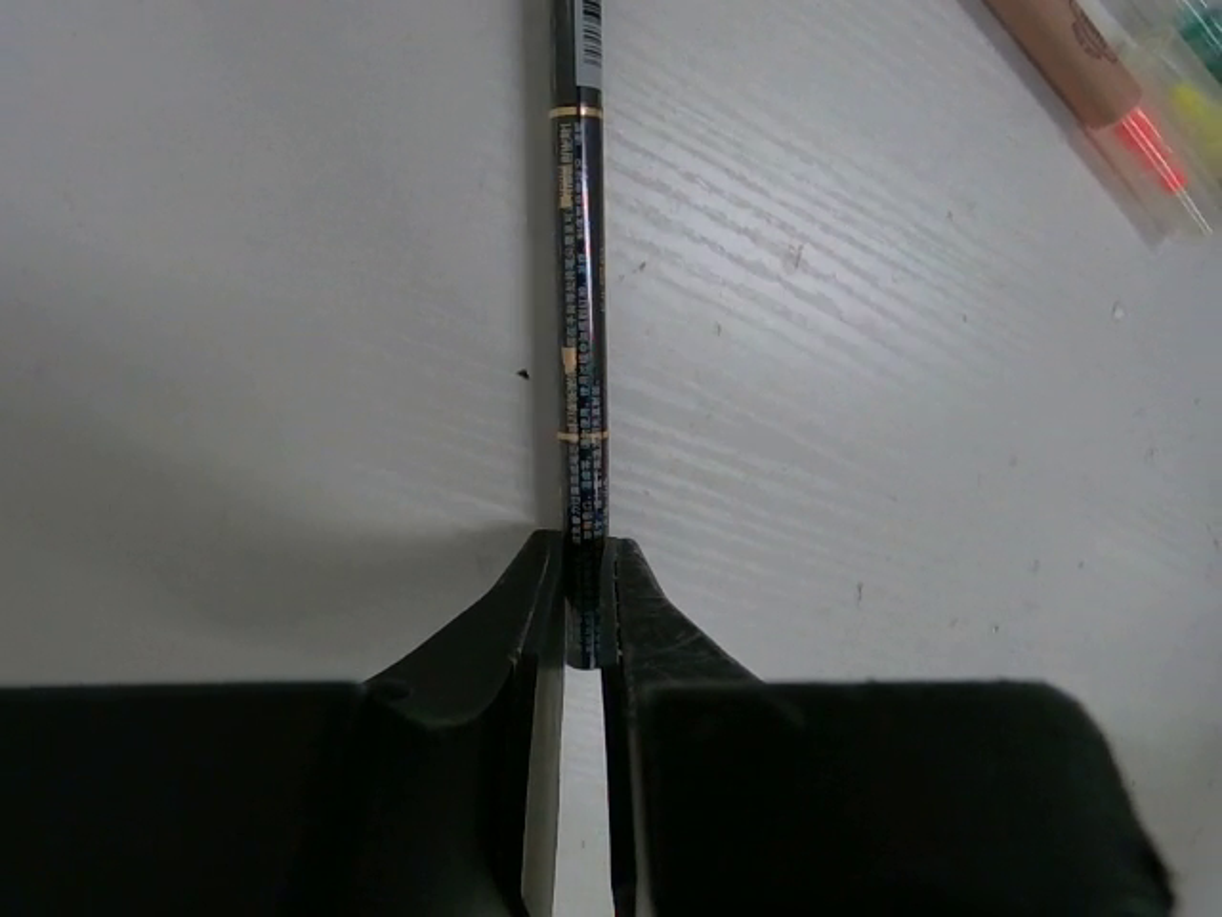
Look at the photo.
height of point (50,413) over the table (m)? Its height is 0.000 m.
